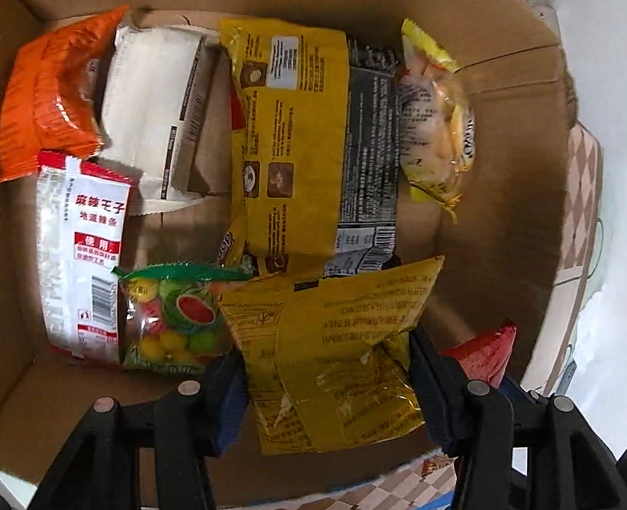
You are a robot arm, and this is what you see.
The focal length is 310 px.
What is the Euclidean distance between the crinkled yellow packet at (339, 358) and the long yellow-and-black pack at (300, 133)? Roughly is fine. Don't use digits. -> Four inches
What is the depth value of the long yellow-and-black pack at (300, 133)? Roughly is fine. Don't use digits. -> Five inches
Identify whichever of the crinkled yellow packet at (339, 358) and the white pack at (155, 108) lies farther from the camera. -> The white pack
